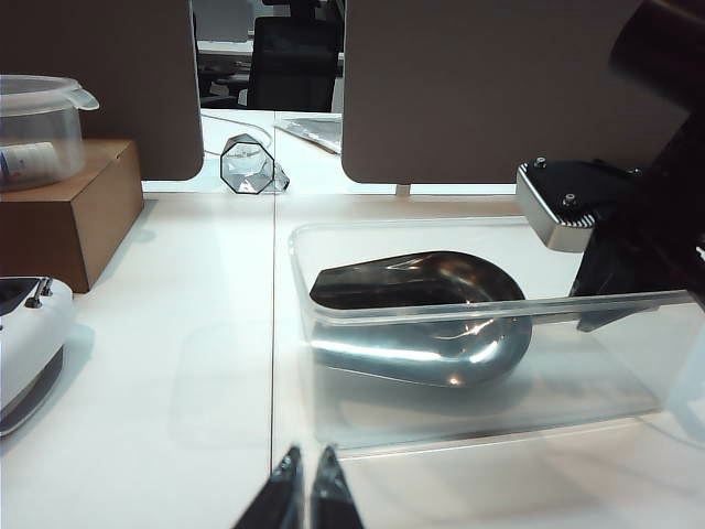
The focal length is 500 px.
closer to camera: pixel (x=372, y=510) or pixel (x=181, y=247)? pixel (x=372, y=510)
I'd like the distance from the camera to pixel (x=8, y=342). 30.5 cm
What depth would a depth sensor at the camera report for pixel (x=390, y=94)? 70.3 cm
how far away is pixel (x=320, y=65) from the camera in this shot 221.0 cm
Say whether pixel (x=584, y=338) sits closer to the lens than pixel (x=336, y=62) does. yes
